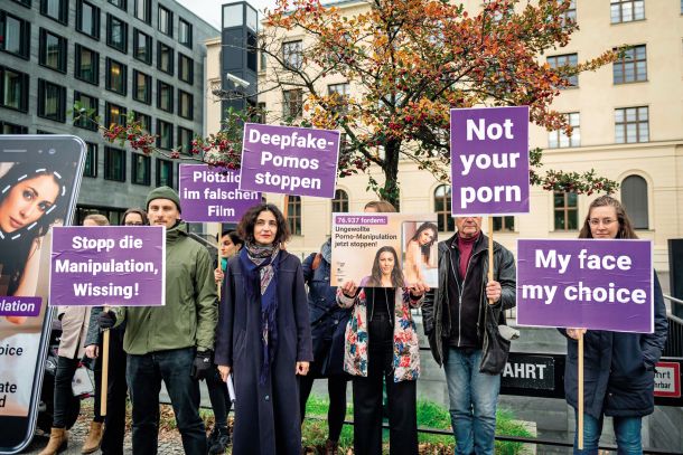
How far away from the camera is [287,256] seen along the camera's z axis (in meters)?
4.09

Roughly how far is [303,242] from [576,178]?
2909cm

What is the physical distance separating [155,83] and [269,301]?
4410 centimetres

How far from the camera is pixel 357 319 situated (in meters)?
4.09

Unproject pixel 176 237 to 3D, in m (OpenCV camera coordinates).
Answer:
(-1.28, 0.08, 4.28)

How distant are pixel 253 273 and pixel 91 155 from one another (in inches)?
1514

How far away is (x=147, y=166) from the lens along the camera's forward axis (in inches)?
1687

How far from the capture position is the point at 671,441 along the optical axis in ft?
22.2

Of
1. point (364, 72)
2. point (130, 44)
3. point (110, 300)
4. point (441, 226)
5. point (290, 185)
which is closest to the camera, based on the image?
point (110, 300)

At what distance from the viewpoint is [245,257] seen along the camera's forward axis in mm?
4000

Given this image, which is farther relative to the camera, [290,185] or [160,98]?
[160,98]

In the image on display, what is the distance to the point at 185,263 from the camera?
4.14 meters

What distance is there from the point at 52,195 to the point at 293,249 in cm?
3000

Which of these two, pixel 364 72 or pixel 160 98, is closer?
pixel 364 72

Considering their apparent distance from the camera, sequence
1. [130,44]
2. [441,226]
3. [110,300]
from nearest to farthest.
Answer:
[110,300]
[441,226]
[130,44]

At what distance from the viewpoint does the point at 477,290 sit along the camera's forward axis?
409cm

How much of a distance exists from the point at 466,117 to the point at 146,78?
4384cm

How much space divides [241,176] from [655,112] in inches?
1190

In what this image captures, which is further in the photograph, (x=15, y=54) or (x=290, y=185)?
(x=15, y=54)

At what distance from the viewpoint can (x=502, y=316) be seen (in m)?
4.18

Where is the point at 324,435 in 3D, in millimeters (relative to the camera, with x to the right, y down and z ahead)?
(-165, 1986, 5250)

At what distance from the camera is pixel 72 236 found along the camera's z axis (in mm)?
4105

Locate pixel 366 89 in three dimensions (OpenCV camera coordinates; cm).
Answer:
(33, -181, 725)
